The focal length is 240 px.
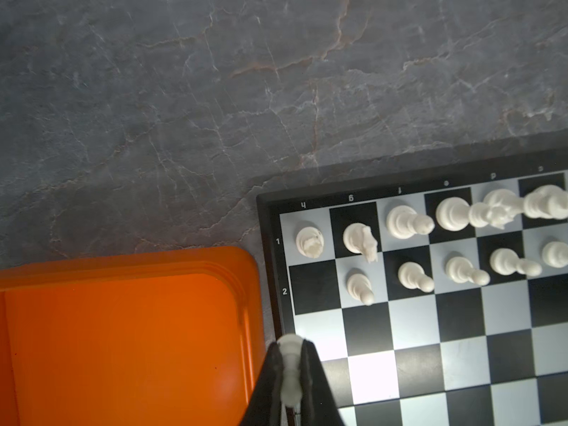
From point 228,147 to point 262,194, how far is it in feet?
0.141

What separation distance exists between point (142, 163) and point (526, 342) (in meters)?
0.290

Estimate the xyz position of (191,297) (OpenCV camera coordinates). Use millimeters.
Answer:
(-66, 57, 172)

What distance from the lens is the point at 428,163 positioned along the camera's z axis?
0.554ft

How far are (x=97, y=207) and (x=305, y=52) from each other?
0.594 feet

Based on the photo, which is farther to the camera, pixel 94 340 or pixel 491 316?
pixel 94 340

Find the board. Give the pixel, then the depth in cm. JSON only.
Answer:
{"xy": [462, 320], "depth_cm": 15.4}

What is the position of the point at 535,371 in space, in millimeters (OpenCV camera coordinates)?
(171, 101, 154)

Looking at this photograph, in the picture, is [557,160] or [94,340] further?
[94,340]

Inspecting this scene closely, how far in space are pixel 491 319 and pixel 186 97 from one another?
25.3 centimetres

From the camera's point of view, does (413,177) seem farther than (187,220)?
No

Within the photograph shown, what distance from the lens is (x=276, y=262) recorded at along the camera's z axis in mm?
157

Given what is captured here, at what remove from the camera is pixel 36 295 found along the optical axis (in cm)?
17.6

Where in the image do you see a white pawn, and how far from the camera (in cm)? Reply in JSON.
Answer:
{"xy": [290, 372], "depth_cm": 8.0}

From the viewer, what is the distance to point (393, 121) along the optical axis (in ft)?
0.554

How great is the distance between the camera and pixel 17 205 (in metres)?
0.179

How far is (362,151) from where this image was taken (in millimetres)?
170

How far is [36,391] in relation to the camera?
17.8 cm

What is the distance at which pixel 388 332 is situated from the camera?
156 mm
